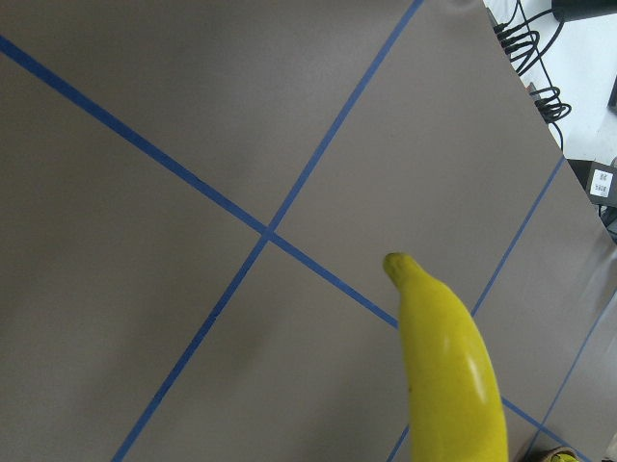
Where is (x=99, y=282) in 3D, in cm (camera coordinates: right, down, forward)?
(-18.8, 4.5, 40.3)

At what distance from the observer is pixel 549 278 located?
2.661 ft

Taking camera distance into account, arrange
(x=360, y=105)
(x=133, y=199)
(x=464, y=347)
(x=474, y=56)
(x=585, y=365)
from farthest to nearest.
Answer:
(x=585, y=365) → (x=474, y=56) → (x=360, y=105) → (x=133, y=199) → (x=464, y=347)

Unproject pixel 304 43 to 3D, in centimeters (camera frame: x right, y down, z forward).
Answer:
(-0.4, -19.5, 46.1)

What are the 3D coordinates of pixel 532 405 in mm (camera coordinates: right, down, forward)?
(442, 342, 880)

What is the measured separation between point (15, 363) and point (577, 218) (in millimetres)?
878

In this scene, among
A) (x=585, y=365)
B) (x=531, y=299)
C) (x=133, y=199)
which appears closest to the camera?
(x=133, y=199)

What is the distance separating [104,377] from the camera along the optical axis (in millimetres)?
423

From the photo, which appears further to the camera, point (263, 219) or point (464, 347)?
point (263, 219)

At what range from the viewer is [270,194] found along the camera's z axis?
0.48 metres

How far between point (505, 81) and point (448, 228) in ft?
0.74

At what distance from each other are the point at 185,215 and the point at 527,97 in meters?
0.54

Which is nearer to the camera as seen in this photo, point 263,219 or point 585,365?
point 263,219

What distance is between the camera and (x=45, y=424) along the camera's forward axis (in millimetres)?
403

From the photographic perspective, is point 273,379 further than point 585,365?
No

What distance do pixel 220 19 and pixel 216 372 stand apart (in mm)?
358

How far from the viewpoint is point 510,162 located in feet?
2.23

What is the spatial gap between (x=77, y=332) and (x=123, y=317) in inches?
1.59

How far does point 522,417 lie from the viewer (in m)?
0.87

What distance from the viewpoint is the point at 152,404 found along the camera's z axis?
1.491 feet

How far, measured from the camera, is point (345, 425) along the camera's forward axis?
0.61m

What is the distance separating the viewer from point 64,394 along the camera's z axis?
40.7 cm

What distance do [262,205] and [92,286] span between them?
18.0 centimetres
